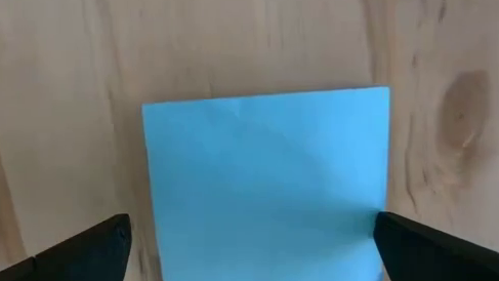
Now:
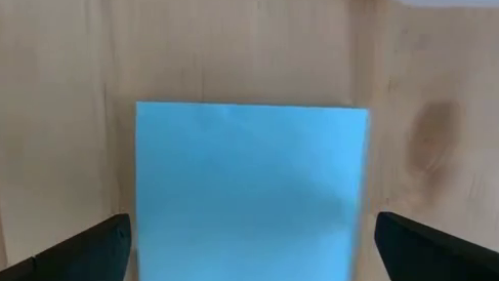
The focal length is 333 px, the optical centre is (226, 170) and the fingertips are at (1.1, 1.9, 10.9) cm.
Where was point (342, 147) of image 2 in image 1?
[367, 130]
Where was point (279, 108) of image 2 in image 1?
[294, 96]
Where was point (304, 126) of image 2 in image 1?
[320, 113]
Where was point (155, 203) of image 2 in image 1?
[173, 207]
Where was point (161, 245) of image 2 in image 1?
[181, 249]
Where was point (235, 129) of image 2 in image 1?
[246, 123]
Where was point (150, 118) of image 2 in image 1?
[157, 120]
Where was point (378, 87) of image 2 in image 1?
[400, 63]
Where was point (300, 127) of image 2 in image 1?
[316, 114]
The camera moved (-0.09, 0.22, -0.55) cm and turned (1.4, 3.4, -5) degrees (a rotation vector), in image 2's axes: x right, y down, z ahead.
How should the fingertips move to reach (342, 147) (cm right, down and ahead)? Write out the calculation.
Match in image 1: (367, 130)
Lens distortion: small
With the camera's turn undone = (367, 130) rotated by (-1.4, -3.4, 5) degrees = (346, 150)
Parallax in x = 346 - 342 = 4 px, too small to triangulate
Depth ≈ 10.9 cm
Right of the camera = (x - centre x) * depth / focal length = (342 - 226) * 10.9 / 333 = 3.8 cm
Down from the camera = (y - centre y) * depth / focal length = (147 - 170) * 10.9 / 333 = -0.8 cm
Offset = (right, down, depth) - fingertips = (3.8, -0.8, 10.9) - (1.1, 1.9, 10.9) = (2.7, -2.7, 0.0) cm
Is that point where the fingertips would close? no
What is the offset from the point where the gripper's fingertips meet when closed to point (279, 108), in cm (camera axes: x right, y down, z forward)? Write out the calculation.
Match in image 1: (294, 96)
Lens distortion: small
With the camera's turn undone = (294, 96) rotated by (-1.4, -3.4, 5) degrees = (279, 110)
Parallax in y = 110 - 108 = 2 px, too small to triangulate
Depth ≈ 10.6 cm
Right of the camera = (x - centre x) * depth / focal length = (279 - 226) * 10.6 / 333 = 1.7 cm
Down from the camera = (y - centre y) * depth / focal length = (108 - 170) * 10.6 / 333 = -2.0 cm
Offset = (right, down, depth) - fingertips = (1.7, -2.0, 10.6) - (1.1, 1.9, 10.9) = (0.6, -3.9, -0.3) cm
Is that point where the fingertips would close? no
